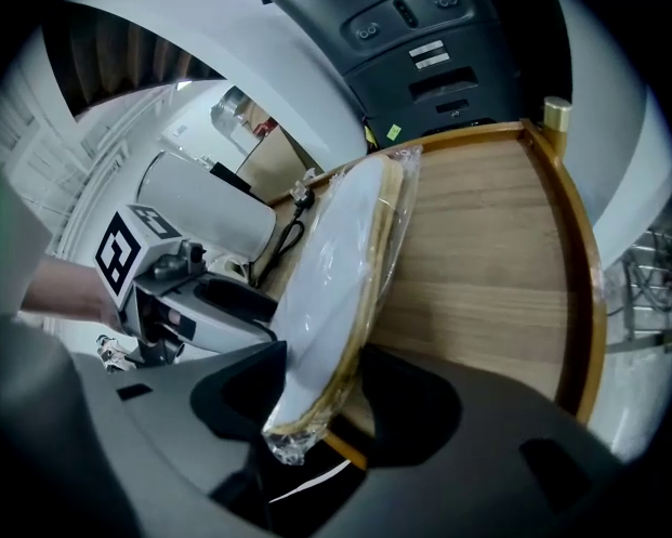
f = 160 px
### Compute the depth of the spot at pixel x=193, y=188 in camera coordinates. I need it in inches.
7.9 in.

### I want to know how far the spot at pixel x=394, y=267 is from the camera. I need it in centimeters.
12.9 cm.

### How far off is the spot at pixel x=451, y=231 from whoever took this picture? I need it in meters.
0.109 m.

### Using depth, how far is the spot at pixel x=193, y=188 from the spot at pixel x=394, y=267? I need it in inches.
12.6 in.

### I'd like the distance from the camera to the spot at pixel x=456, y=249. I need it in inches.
4.1 in.

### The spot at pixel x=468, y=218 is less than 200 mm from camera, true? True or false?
True.

